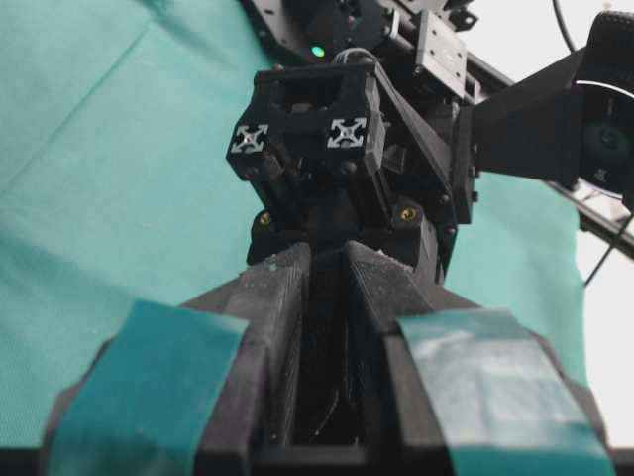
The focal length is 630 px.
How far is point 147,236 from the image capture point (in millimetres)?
440

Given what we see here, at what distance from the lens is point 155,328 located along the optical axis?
8.8 centimetres

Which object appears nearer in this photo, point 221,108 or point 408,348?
point 408,348

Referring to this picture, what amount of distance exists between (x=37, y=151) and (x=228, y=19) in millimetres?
237

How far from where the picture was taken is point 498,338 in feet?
0.282

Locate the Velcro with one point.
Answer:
(332,362)

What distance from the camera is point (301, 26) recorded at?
0.599 m

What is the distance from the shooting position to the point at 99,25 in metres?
0.509

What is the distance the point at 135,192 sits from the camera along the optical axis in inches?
18.10

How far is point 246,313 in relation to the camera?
0.101 metres

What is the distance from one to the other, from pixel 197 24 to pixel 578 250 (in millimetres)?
510

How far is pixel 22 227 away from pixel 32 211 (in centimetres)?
1.5

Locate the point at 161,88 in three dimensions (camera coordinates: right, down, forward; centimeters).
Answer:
(-12.1, -12.1, 52.7)

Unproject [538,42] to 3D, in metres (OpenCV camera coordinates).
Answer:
(0.394, -0.326, 1.068)

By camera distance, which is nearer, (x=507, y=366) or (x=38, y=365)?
(x=507, y=366)

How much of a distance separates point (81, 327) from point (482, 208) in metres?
0.467

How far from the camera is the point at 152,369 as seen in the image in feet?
0.259

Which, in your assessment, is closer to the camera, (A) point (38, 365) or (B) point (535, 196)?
(A) point (38, 365)
